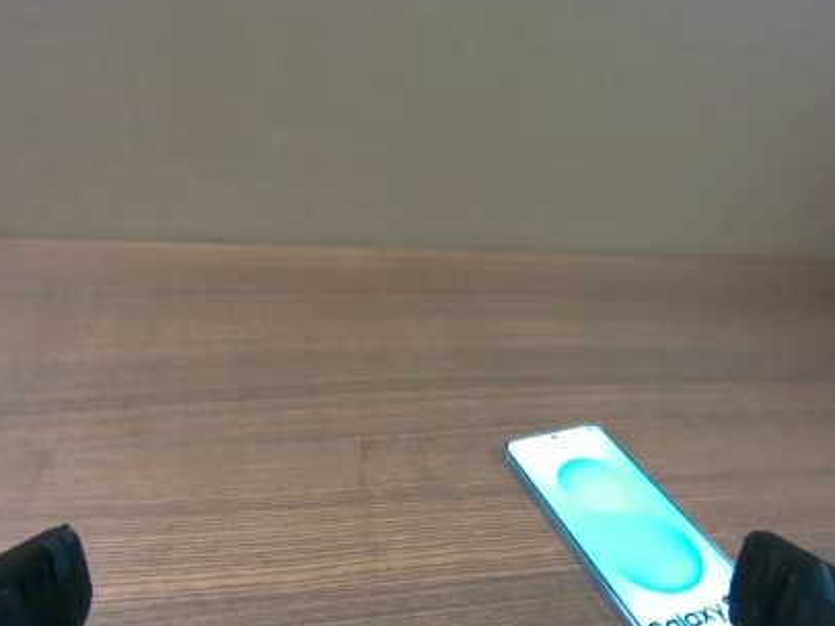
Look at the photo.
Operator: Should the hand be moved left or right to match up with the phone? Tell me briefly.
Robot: From the hand's current position, the phone is to the right.
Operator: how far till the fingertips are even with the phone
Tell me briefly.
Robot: The along-axis distance from the fingertips to the phone works out to 16.2 cm.
